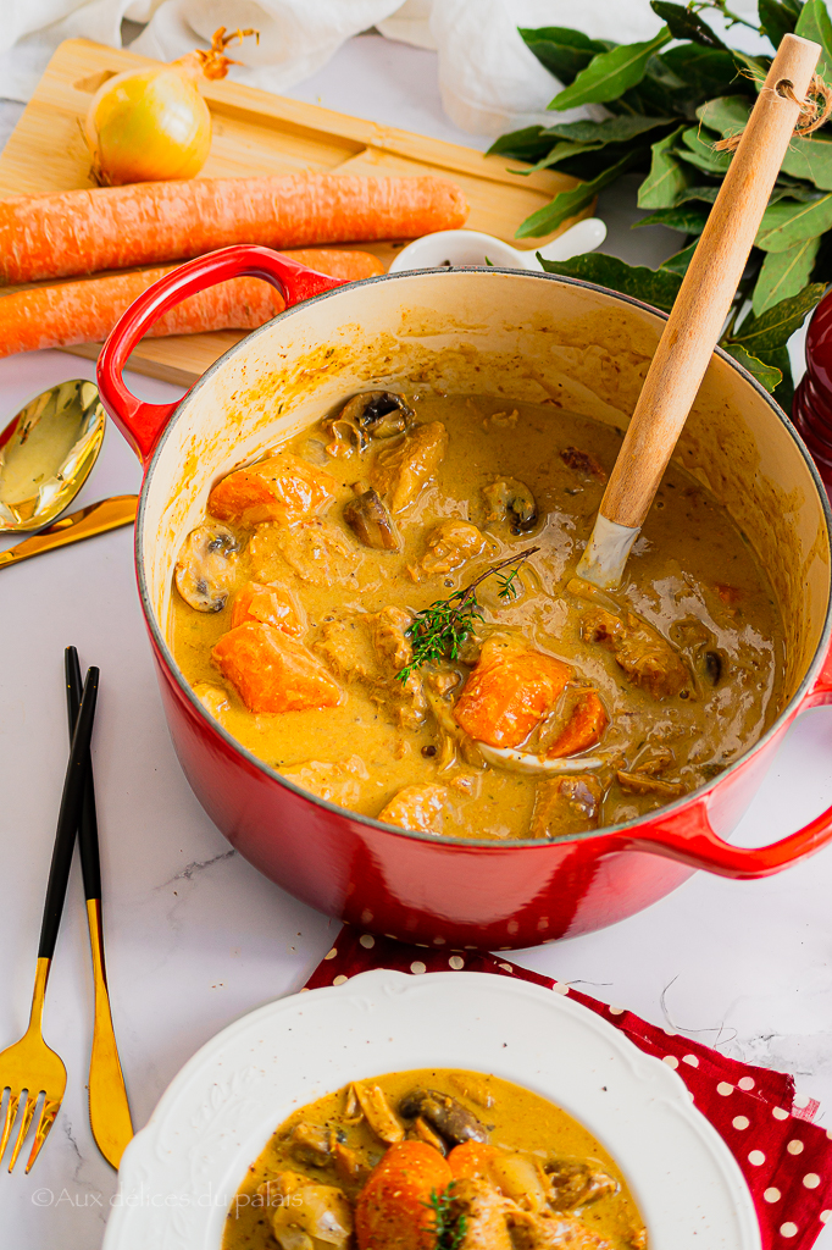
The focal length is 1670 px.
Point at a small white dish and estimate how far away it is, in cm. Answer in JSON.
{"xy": [494, 248], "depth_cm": 70.6}
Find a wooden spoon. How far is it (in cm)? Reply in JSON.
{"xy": [697, 313], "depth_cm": 55.2}
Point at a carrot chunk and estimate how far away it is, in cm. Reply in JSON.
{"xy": [271, 491], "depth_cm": 63.0}
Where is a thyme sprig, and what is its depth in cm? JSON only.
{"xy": [456, 617], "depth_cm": 59.3}
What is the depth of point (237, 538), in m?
0.630
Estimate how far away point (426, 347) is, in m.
0.659
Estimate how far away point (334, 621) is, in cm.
60.3
